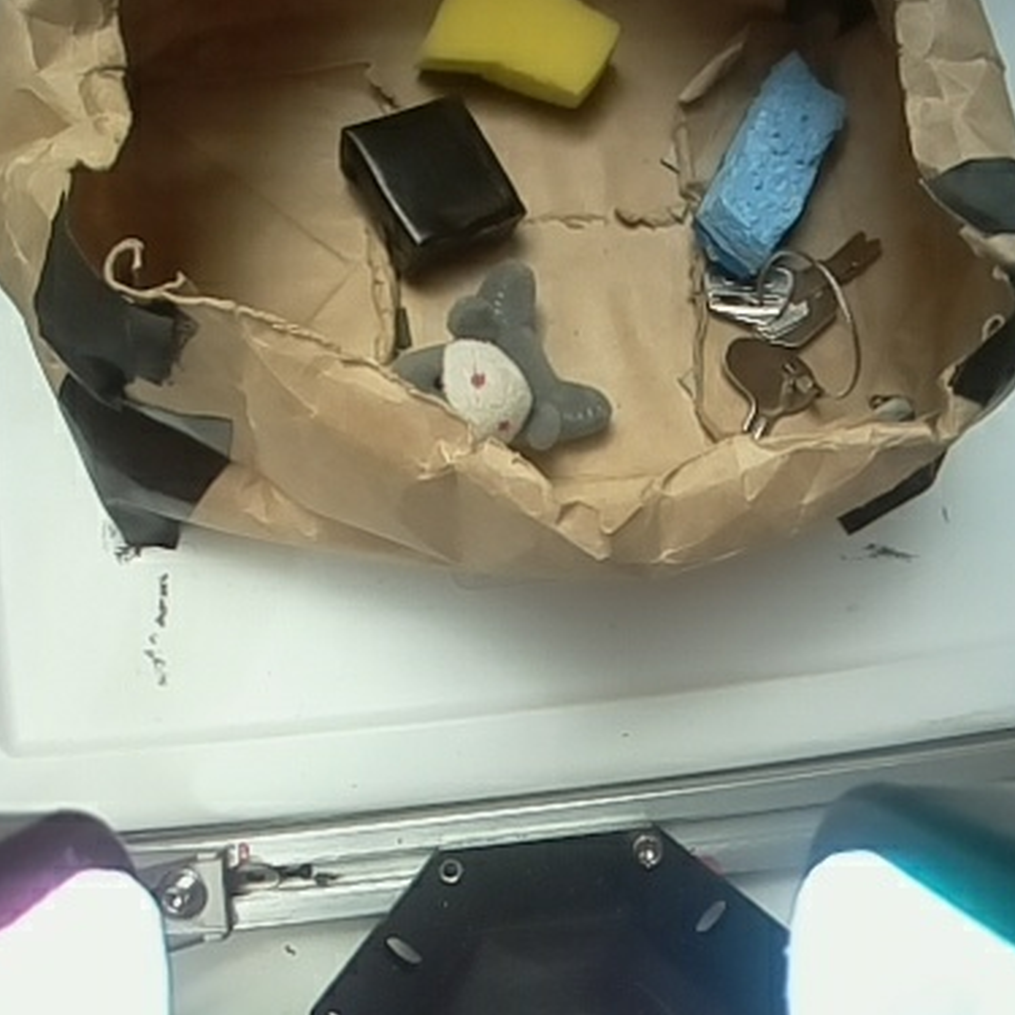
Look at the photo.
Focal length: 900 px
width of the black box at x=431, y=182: 4 cm
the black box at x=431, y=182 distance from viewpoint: 27 cm
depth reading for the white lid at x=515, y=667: 29 cm
